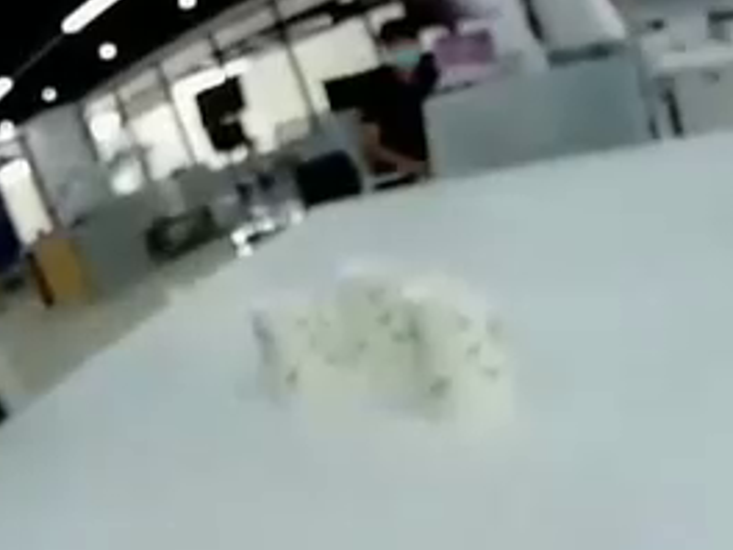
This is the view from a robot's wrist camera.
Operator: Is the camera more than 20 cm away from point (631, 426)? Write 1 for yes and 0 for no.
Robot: 1
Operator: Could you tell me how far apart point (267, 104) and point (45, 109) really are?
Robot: About 228.1 cm
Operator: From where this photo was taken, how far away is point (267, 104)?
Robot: About 589.2 cm
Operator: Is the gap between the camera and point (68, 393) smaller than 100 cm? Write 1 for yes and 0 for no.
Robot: 1
